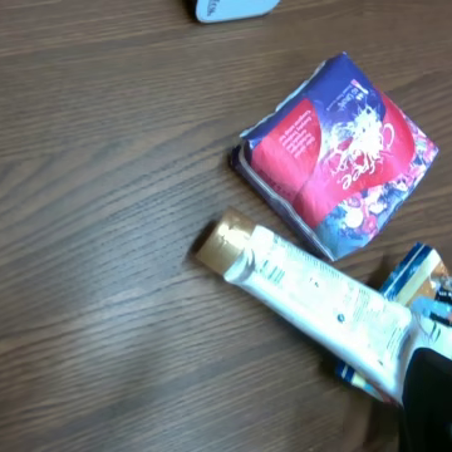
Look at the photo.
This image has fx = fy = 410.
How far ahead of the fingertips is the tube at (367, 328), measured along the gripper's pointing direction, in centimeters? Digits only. 16.3
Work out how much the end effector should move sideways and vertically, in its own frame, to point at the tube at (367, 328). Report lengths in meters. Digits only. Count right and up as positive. [0.134, -0.124]
